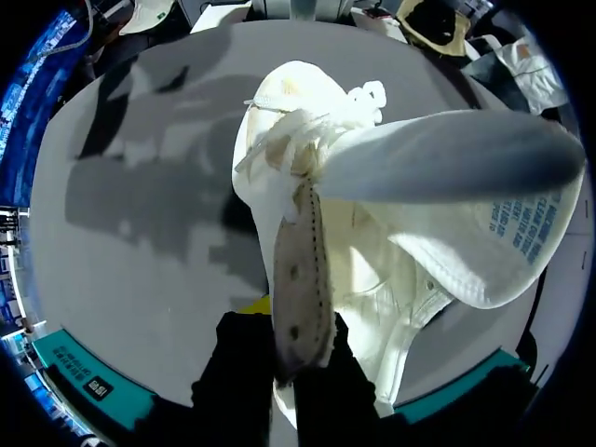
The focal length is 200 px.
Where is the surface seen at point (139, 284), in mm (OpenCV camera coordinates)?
(-183, 75, 177)

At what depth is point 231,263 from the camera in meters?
0.178

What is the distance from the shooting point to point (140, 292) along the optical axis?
17.6cm

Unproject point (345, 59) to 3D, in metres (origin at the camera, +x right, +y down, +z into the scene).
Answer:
(0.069, -0.209, 0.181)

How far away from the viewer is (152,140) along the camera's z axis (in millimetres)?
178

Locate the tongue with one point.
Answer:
(466, 214)

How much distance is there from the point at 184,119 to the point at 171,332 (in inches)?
9.86

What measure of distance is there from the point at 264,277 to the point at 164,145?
0.182 m

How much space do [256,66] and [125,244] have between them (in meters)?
0.268

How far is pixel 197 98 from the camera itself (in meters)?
0.179

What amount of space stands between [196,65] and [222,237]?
9.18 inches

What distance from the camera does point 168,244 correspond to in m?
0.178

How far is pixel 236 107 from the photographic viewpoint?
179 millimetres

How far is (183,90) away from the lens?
0.178 metres

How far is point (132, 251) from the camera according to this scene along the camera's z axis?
177 mm
